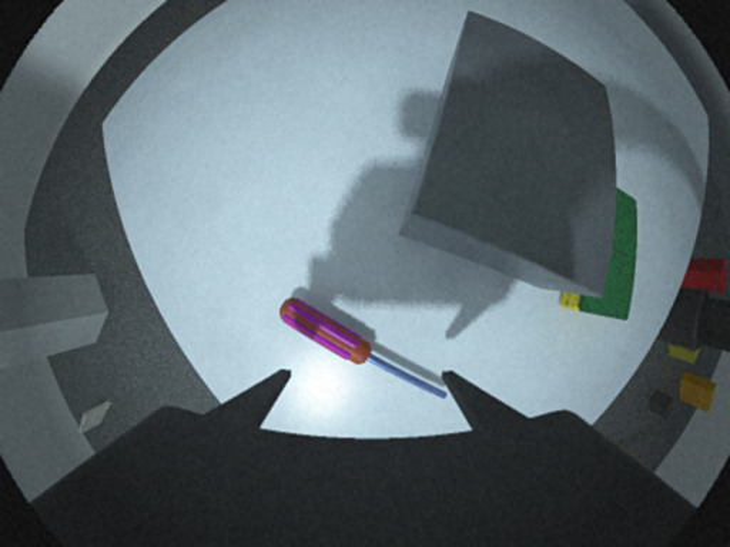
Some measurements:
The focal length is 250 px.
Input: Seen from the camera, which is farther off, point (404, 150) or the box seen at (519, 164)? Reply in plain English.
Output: Of the pair point (404, 150) and the box seen at (519, 164), the one farther out is point (404, 150).
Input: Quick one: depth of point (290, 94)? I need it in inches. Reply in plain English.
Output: The distance from the camera to point (290, 94) is 6.0 in.
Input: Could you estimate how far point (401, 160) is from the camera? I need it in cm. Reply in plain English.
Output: Relative to the camera, point (401, 160) sits at a depth of 14.9 cm.
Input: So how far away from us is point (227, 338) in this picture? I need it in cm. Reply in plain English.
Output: Point (227, 338) has a depth from the camera of 15.9 cm.
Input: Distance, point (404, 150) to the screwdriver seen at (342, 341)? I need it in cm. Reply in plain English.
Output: The estimated distance from the screwdriver seen at (342, 341) to point (404, 150) is 12.4 cm.
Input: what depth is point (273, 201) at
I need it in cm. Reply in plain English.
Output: The depth of point (273, 201) is 15.4 cm.
